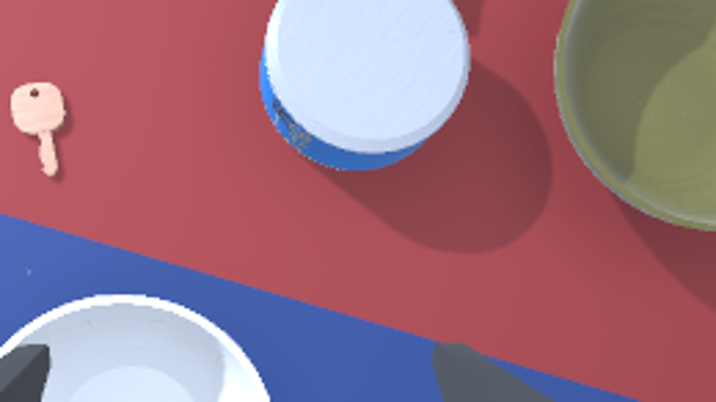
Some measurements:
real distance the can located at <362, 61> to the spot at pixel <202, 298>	11.8cm
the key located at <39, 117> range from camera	27.2cm
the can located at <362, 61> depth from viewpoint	27.8cm
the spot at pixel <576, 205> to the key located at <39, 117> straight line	24.4cm
